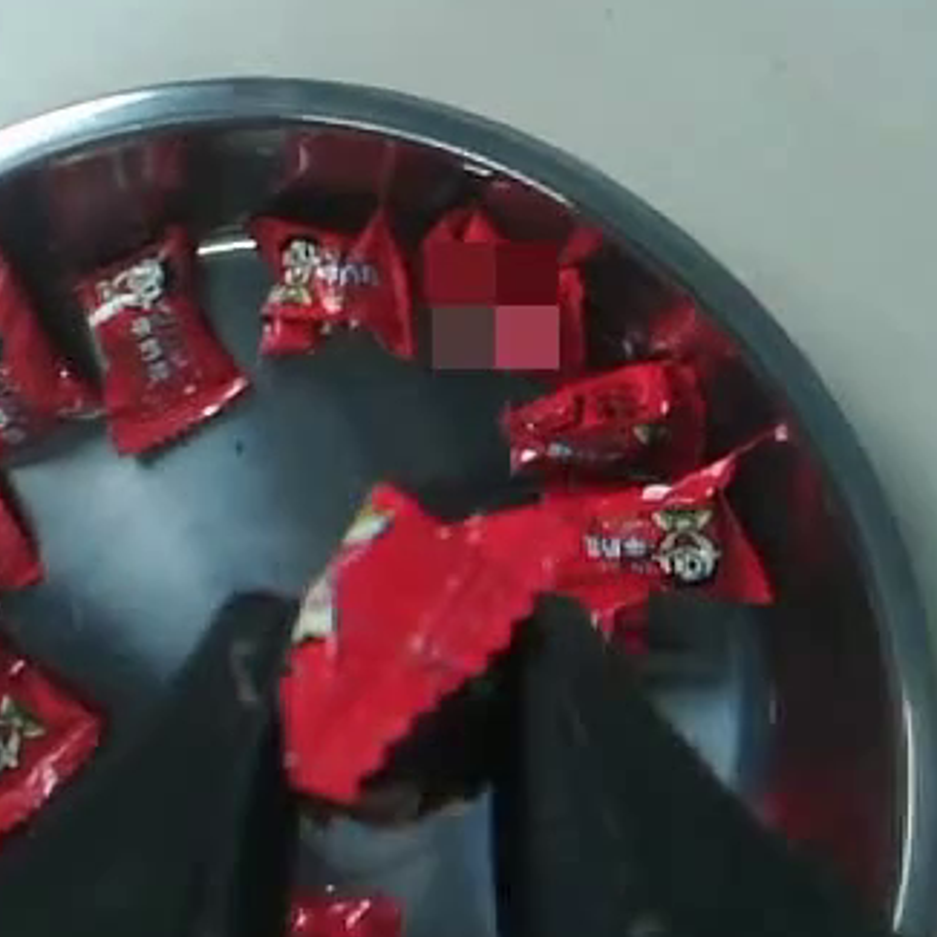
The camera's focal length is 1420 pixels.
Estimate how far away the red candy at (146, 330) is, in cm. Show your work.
True size ≈ 3.5 cm
Endpoints: (118, 263), (187, 428)
Apparent size = sqrt((187 - 118)^2 + (428 - 263)^2) = 179 px
Depth = focal length * true size / apparent size = 1420 * 3.5 / 179 = 27.8 cm
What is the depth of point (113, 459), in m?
0.281
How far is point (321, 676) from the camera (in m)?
0.097
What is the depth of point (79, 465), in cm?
28.1
